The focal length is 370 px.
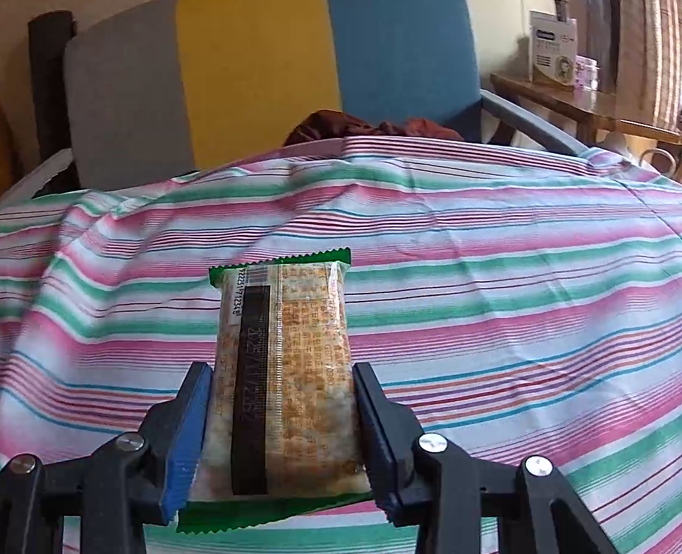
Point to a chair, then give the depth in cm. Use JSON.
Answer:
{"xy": [263, 72], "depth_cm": 77.1}

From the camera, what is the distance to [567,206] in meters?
0.354

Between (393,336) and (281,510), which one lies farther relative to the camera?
(393,336)

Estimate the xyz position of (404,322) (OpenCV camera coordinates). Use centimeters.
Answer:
(4.1, 2.9, 23.5)

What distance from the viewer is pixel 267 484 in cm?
9.0

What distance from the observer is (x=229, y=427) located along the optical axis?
0.098 metres

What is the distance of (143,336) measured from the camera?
218 mm

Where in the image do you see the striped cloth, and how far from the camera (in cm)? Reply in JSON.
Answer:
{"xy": [530, 333], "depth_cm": 22.2}

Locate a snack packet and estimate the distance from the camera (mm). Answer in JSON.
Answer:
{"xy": [284, 364], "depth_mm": 114}

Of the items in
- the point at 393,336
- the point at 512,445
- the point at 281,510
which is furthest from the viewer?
the point at 393,336

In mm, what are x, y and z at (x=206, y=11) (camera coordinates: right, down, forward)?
(-303, -660, 700)

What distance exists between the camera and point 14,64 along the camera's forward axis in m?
0.790

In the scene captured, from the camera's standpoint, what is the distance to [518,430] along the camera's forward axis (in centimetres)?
16.8

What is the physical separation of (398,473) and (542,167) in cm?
49.4

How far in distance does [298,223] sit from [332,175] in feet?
0.230

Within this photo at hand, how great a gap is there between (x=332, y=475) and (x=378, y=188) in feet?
1.008

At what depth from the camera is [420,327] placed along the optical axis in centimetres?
23.1

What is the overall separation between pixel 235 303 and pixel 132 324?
0.142 metres

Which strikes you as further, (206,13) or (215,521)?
(206,13)

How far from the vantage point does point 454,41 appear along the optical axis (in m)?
0.776
